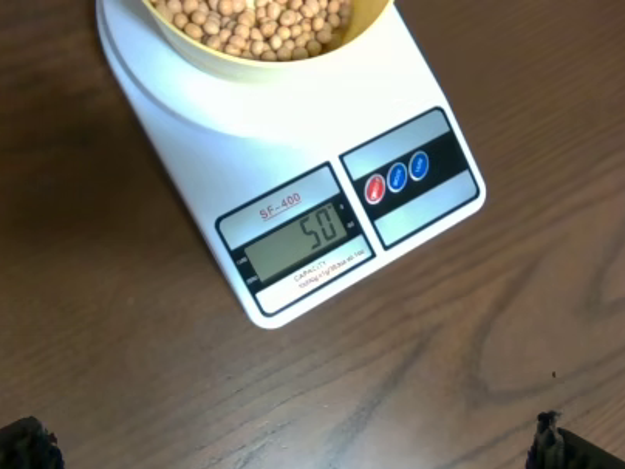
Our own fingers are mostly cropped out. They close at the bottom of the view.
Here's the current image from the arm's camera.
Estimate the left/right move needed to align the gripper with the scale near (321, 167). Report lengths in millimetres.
right by 12
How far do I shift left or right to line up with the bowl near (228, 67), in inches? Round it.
left by 1
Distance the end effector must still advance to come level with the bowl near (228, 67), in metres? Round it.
0.15
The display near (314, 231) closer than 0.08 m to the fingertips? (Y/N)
N.
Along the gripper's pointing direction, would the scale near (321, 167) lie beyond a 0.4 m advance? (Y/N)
N.
